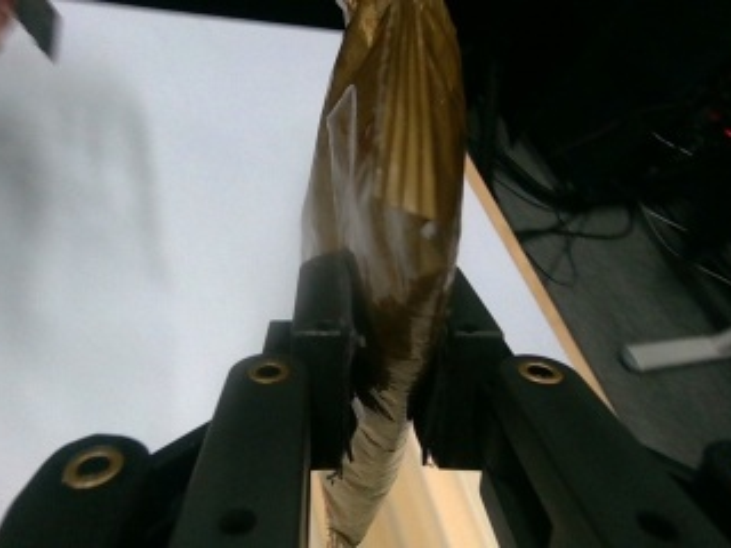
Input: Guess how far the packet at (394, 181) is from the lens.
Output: That's 2.8 in.
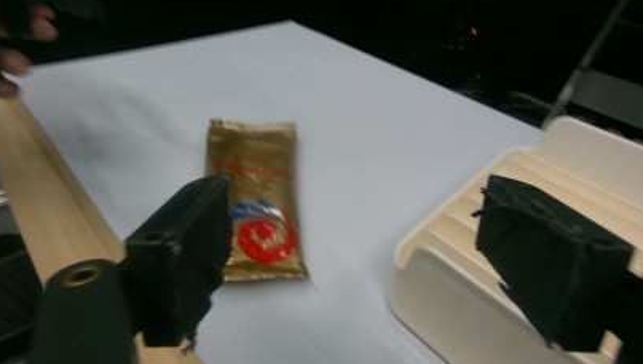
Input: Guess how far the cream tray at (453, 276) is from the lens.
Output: That's 7.0 in.
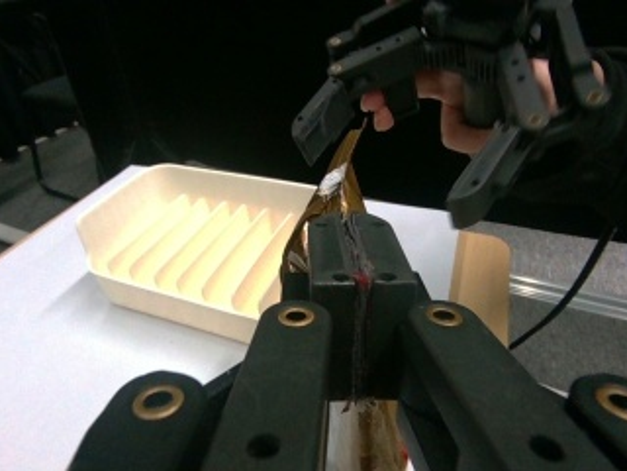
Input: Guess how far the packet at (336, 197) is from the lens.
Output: That's 4.8 in.
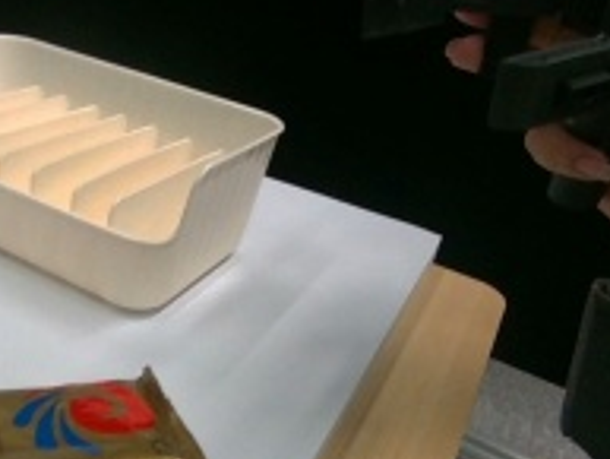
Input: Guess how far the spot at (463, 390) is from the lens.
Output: That's 16.8 in.
